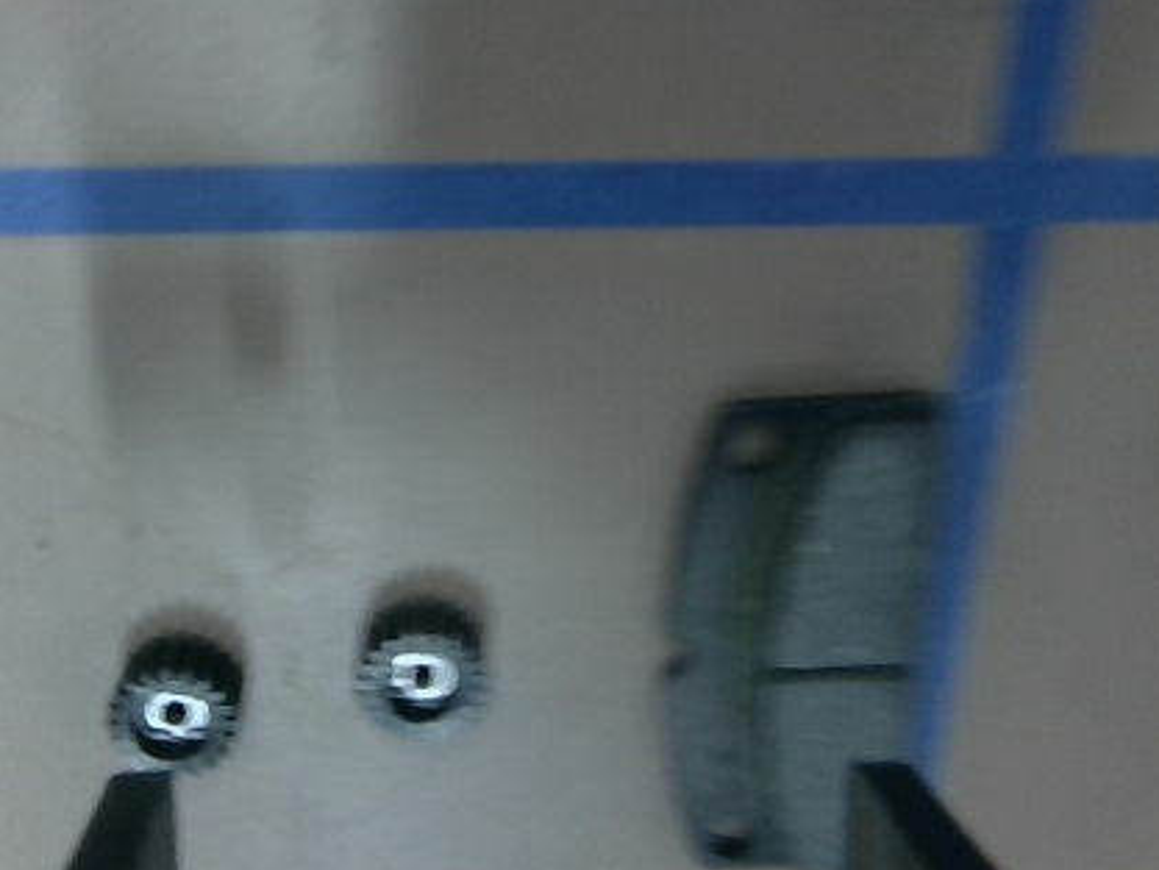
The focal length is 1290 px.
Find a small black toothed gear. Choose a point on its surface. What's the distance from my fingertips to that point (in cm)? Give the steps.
Where the fingertips would meet: at (504, 812), depth ≈ 16.0 cm
Small black toothed gear: at (179, 699), depth ≈ 21.8 cm
Ahead = object depth − fingertip depth = 21.8 − 16.0 = 5.8 cm
Right of the fingertips ≈ -5.1 cm
Down from the fingertips ≈ 0.2 cm
Distance = √(ahead² + right² + down²) = √(5.8² + (-5.1)² + 0.2²) = 7.7 cm
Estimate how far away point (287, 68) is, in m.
0.19
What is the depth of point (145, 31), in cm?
18.5
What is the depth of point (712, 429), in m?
0.20
